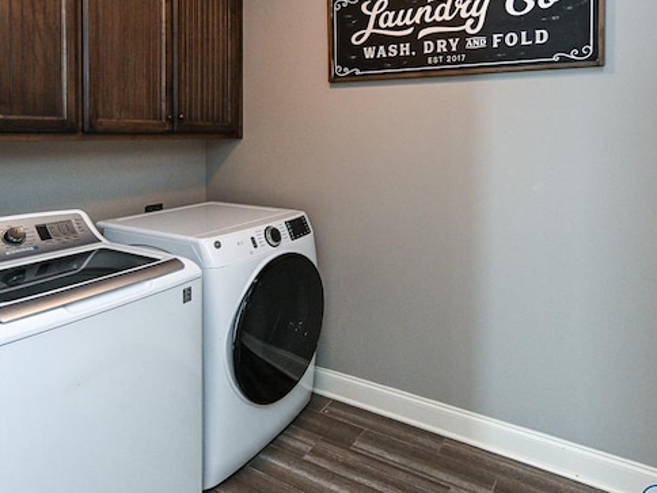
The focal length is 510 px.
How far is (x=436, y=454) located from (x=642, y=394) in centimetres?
82

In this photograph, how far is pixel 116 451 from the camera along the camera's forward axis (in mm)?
1380

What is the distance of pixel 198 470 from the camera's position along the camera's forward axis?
171 centimetres

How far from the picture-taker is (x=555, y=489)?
1.91m

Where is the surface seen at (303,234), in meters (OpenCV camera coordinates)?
(-0.11, -0.05, 2.26)

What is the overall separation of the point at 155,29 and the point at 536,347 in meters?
2.01

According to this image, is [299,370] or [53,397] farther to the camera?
[299,370]

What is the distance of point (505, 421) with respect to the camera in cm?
212

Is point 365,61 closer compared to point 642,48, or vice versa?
point 642,48

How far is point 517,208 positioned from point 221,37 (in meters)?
1.60

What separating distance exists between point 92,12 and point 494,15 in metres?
1.48

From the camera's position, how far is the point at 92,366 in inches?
50.8

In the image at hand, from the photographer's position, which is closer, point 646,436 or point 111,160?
point 646,436

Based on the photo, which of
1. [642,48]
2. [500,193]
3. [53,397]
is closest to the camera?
[53,397]

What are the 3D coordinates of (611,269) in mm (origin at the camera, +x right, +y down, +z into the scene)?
(1036, 84, 1844)

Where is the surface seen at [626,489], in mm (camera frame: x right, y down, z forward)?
(1107, 902, 1880)

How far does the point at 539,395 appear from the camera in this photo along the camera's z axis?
2.04 meters

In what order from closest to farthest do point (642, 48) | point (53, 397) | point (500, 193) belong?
point (53, 397)
point (642, 48)
point (500, 193)

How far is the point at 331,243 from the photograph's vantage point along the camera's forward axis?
248cm

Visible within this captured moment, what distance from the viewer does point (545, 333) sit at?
200 centimetres

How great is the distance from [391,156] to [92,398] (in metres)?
1.51

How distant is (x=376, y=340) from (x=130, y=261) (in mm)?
1225

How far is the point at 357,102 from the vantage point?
7.57 ft
